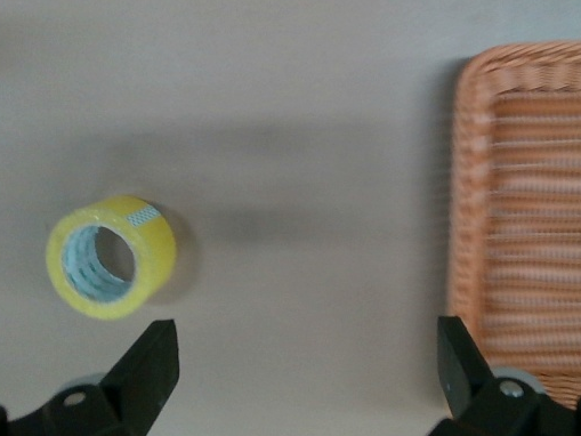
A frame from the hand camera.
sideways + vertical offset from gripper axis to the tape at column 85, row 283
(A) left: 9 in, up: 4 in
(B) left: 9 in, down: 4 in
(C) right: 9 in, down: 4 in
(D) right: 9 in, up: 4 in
(B) left: 9 in, down: 4 in
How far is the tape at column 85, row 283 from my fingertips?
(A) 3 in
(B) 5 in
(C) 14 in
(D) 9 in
(C) 14 in
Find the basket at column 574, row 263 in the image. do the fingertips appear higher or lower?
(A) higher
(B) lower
(B) lower
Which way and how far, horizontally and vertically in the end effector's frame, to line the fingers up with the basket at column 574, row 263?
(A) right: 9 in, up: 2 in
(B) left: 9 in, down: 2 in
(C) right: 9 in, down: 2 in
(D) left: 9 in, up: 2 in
(C) right: 9 in, down: 2 in
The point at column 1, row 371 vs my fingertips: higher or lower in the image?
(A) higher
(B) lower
(B) lower
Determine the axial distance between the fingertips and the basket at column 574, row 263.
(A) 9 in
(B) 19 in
(A) 9 in
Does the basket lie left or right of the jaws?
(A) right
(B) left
(A) right
